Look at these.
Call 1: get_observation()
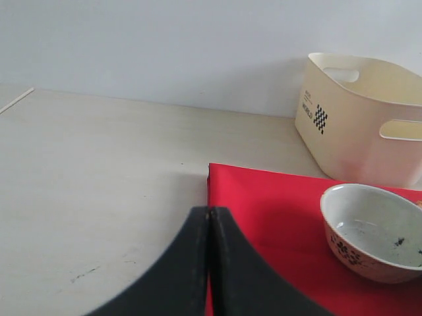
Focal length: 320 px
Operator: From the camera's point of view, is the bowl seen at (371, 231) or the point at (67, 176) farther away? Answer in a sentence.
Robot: Between the point at (67, 176) and the bowl seen at (371, 231), the greater distance from the camera belongs to the point at (67, 176).
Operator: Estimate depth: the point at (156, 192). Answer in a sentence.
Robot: From where the picture was taken, the point at (156, 192) is about 40.3 centimeters away.
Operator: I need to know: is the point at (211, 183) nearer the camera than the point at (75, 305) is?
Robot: No.
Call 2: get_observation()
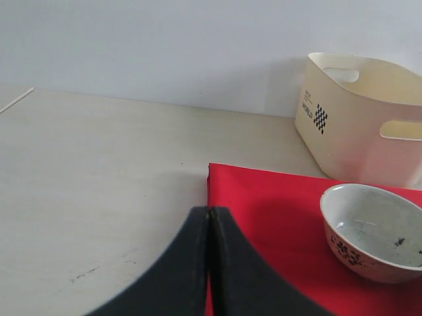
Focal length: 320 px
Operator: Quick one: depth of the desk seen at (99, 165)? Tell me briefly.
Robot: The depth of the desk seen at (99, 165) is 44.7 centimeters.
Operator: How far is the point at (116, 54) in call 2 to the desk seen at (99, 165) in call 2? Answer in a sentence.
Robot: A straight line from the point at (116, 54) in call 2 to the desk seen at (99, 165) in call 2 would be 24.5 centimeters long.
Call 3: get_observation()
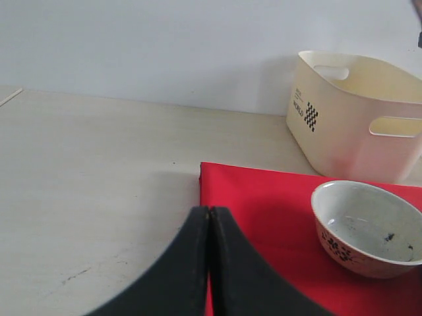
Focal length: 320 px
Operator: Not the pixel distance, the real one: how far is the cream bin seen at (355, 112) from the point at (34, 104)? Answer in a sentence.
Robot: The estimated distance from the point at (34, 104) to the cream bin seen at (355, 112) is 55.6 centimeters.
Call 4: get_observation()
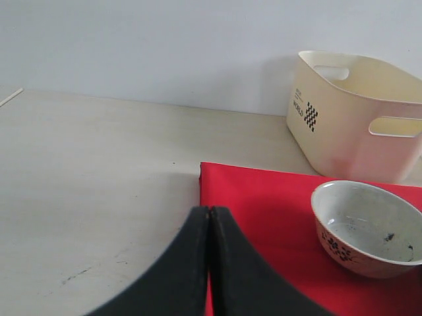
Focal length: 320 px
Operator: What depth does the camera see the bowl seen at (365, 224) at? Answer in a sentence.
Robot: The z-distance from the camera to the bowl seen at (365, 224) is 38.0 centimeters.
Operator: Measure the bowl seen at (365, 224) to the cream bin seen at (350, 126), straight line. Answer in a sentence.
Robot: Measured in 3D, the distance from the bowl seen at (365, 224) to the cream bin seen at (350, 126) is 13.7 centimeters.
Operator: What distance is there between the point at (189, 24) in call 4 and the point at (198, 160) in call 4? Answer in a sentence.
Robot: The straight-line distance between the point at (189, 24) in call 4 and the point at (198, 160) in call 4 is 26.9 centimeters.
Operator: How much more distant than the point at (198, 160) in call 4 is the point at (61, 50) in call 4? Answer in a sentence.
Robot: The extra depth of the point at (61, 50) in call 4 over the point at (198, 160) in call 4 is 12.9 centimeters.
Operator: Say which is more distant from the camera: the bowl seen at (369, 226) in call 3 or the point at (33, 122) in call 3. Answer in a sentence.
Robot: In terms of distance to the camera, between the bowl seen at (369, 226) in call 3 and the point at (33, 122) in call 3 the larger belongs to the point at (33, 122) in call 3.
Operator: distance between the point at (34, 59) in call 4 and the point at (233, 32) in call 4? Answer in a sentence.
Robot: The actual distance between the point at (34, 59) in call 4 and the point at (233, 32) in call 4 is close to 39.5 centimeters.
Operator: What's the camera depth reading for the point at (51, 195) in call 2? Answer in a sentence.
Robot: The point at (51, 195) in call 2 has a depth from the camera of 38.7 centimeters.
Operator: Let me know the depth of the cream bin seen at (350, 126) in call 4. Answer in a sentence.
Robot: The cream bin seen at (350, 126) in call 4 appears at a camera distance of 44.7 centimeters.
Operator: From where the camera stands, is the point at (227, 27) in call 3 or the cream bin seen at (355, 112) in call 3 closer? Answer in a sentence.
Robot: Between the point at (227, 27) in call 3 and the cream bin seen at (355, 112) in call 3, the one more in the foreground is the cream bin seen at (355, 112) in call 3.
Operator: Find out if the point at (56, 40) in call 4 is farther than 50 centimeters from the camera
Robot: Yes.
